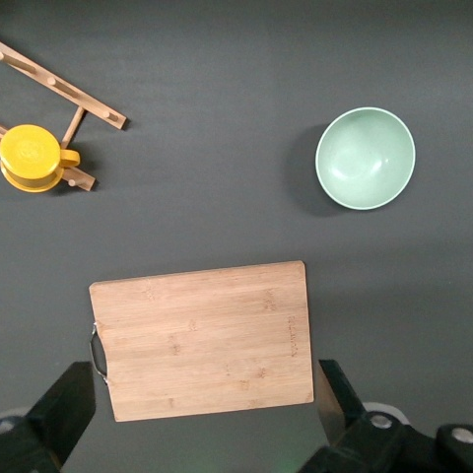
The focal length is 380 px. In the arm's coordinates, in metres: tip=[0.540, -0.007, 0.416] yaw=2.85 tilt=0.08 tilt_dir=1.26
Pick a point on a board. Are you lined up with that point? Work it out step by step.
Board: at (203, 336)
Where the gripper would land: (224, 235)
Error right in the picture ~ -0.037 m
Error up in the picture ~ -0.159 m
Picture right, in the arm's axes = (cos(yaw), sin(yaw)) = (cos(2.85), sin(2.85)) = (-0.958, 0.287)
Picture up, in the arm's axes = (-sin(yaw), cos(yaw)) = (-0.287, -0.958)
Move = error right * picture right + error up * picture up = -0.037 * (-0.958, 0.287) + (-0.159) * (-0.287, -0.958) = (0.081, 0.142) m
Goal = tip + move = (0.540, -0.007) + (0.081, 0.142) = (0.621, 0.135) m
Length of the move = sqrt(0.081**2 + 0.142**2) = 0.163 m
Lined up (within 0.02 m)? 0.163 >= 0.02, so no
